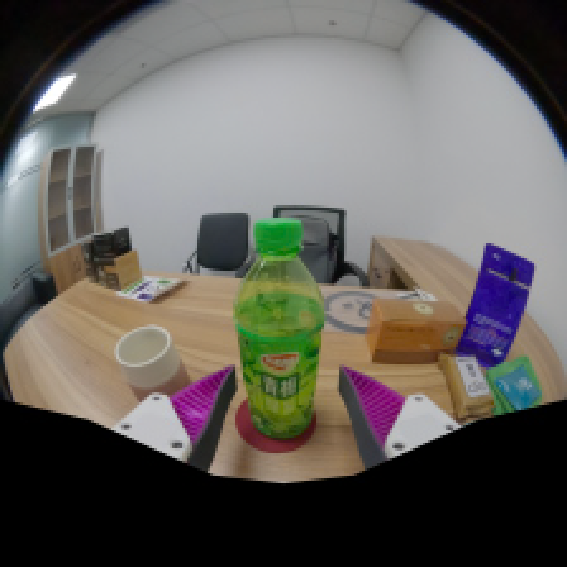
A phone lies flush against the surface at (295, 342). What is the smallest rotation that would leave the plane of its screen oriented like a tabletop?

Approx. 86°

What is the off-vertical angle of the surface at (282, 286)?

Approx. 28°

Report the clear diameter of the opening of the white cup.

Approx. 68 mm

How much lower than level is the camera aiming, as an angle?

Approx. 23°

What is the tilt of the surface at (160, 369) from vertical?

Approx. 7°

